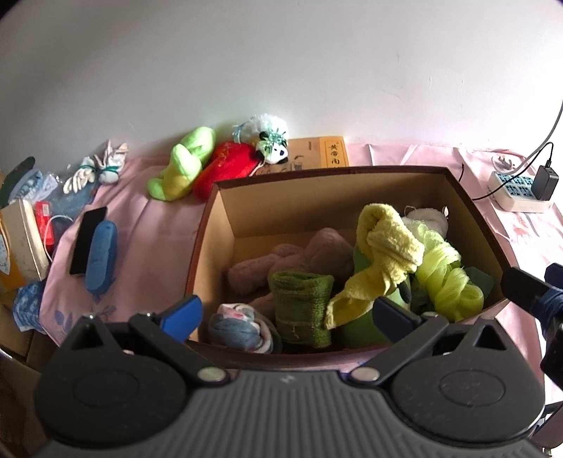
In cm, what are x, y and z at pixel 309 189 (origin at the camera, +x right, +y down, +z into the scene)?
(2.6, -5.8, 33.6)

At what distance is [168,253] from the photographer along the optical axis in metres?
0.41

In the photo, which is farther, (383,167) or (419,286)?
(383,167)

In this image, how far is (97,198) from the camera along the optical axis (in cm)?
53.5

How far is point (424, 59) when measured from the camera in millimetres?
396

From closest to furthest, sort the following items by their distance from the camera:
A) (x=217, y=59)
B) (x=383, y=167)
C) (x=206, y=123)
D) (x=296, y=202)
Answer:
(x=383, y=167) < (x=296, y=202) < (x=217, y=59) < (x=206, y=123)

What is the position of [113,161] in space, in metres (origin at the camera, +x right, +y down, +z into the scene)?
(-0.464, -0.190, 0.555)

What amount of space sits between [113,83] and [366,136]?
2.047 feet

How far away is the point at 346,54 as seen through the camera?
0.42m

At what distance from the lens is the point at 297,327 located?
237 millimetres

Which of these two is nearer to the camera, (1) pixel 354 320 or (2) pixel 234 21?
(1) pixel 354 320

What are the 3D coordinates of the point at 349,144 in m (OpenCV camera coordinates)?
(0.135, -0.201, 0.558)

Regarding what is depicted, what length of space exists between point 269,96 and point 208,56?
0.520 feet

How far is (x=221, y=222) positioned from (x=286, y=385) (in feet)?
0.98

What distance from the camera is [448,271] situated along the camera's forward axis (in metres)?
0.23

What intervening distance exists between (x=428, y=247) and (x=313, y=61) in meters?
0.41

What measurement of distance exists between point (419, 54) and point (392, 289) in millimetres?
483

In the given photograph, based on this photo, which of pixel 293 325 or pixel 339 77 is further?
pixel 339 77

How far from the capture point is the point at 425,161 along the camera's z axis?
0.50 meters

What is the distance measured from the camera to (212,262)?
0.960ft

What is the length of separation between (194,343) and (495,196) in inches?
21.85

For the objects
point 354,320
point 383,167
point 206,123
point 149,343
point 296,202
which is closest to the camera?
point 149,343

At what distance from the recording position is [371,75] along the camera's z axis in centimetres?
44.5
